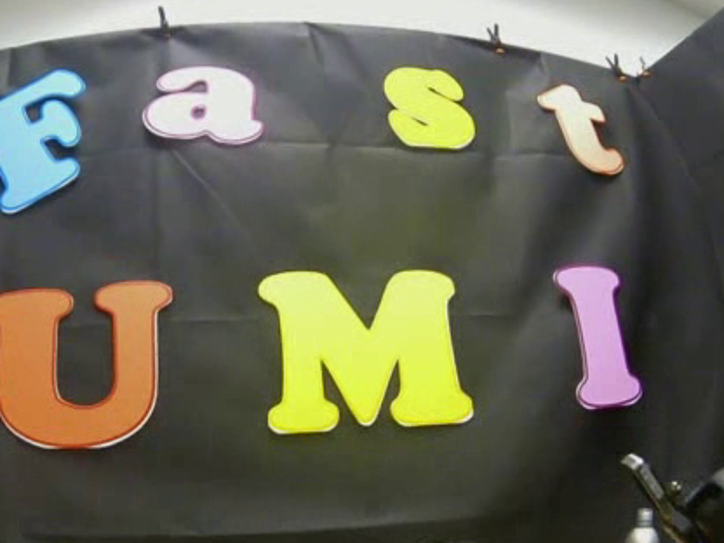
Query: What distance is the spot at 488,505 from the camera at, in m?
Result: 0.849 m.
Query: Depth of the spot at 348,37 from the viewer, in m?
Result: 1.176 m.
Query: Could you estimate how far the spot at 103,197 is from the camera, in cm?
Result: 90.2 cm.
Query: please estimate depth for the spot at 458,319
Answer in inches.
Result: 38.8 in.
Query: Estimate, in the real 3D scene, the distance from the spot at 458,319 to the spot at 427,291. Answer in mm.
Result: 77 mm.
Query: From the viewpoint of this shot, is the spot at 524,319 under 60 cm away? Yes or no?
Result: No.
